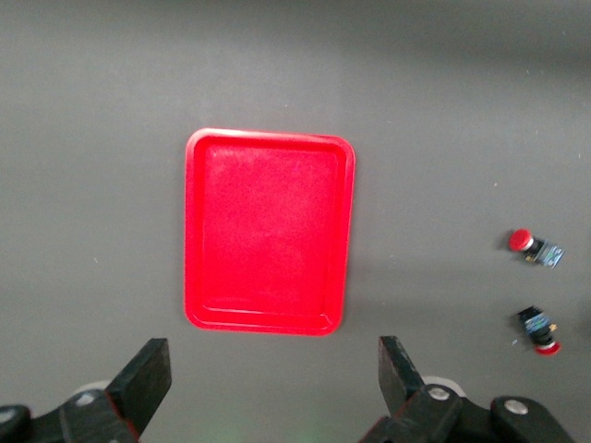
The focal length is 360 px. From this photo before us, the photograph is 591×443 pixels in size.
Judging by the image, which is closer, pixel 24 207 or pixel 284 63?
pixel 284 63

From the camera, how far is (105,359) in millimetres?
646

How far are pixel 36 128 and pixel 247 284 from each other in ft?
1.405

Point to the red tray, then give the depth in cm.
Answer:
[268, 231], 60.5 cm

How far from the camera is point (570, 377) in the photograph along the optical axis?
65.5 centimetres

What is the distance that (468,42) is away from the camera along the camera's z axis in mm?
556

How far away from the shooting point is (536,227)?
23.92 inches

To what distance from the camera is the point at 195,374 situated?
25.65 inches

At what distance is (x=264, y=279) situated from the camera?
0.619m

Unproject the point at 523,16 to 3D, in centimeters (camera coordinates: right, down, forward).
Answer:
(34.8, -32.4, 55.0)

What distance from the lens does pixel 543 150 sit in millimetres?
585

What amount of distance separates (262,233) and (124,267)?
24.9 centimetres

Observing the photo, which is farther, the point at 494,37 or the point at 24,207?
the point at 24,207

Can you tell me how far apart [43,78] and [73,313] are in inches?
15.54

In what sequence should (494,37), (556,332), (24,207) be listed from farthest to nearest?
(556,332) → (24,207) → (494,37)

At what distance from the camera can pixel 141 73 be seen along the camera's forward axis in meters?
0.562

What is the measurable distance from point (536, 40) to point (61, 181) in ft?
2.615

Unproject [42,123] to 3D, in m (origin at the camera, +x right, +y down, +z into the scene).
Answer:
(-0.415, -0.166, 0.574)
